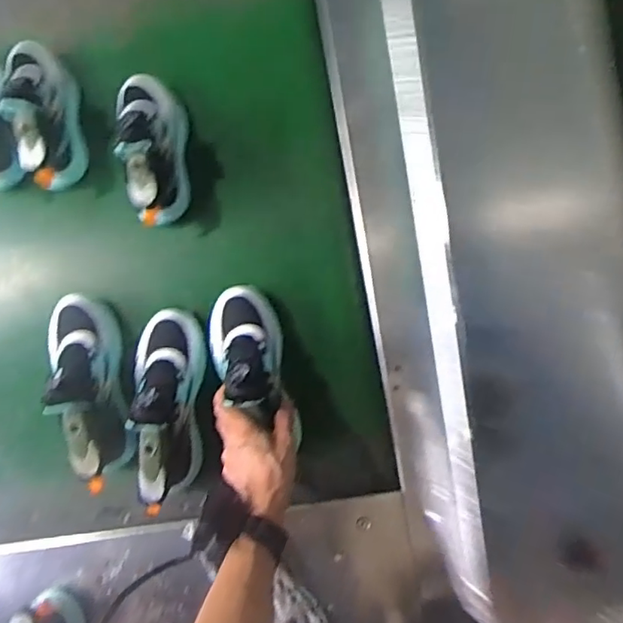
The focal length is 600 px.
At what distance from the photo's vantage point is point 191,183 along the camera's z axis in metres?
0.814

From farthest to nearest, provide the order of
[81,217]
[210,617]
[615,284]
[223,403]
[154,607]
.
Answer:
[81,217] → [154,607] → [223,403] → [210,617] → [615,284]

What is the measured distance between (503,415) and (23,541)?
0.823 meters

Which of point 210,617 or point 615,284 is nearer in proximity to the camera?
point 615,284

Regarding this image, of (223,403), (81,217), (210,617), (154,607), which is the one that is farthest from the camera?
(81,217)

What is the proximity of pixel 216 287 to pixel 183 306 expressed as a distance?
5.2cm

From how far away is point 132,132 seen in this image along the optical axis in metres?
0.717

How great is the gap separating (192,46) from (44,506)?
2.138 ft

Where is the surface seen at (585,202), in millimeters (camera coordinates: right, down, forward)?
(56, -22, 122)

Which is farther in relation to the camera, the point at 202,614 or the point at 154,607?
the point at 154,607

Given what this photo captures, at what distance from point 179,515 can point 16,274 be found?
0.415m

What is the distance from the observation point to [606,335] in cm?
12.2

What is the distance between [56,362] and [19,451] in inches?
5.36

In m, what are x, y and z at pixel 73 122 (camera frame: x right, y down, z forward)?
(-0.322, -0.256, 0.812)

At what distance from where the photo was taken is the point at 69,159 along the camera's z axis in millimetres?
807

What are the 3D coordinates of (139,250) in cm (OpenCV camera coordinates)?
(-24.0, -8.6, 83.9)

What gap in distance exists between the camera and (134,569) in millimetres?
782

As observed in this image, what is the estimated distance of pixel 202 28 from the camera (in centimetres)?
84.3

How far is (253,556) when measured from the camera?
22.69 inches

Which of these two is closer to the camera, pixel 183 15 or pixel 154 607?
pixel 154 607

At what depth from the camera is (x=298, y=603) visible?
725mm

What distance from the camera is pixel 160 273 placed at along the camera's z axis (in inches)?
32.89

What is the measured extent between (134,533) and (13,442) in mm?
205
